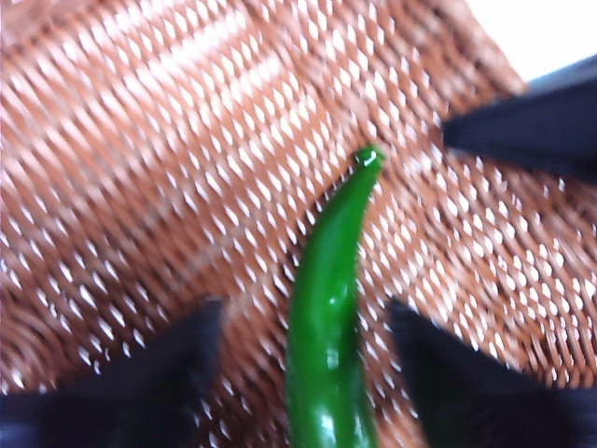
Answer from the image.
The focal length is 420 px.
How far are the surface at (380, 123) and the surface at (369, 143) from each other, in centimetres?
1cm.

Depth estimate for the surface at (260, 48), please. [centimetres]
15cm.

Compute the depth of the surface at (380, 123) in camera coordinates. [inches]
6in.

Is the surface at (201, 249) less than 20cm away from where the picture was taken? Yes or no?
Yes.

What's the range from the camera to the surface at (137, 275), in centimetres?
13cm.

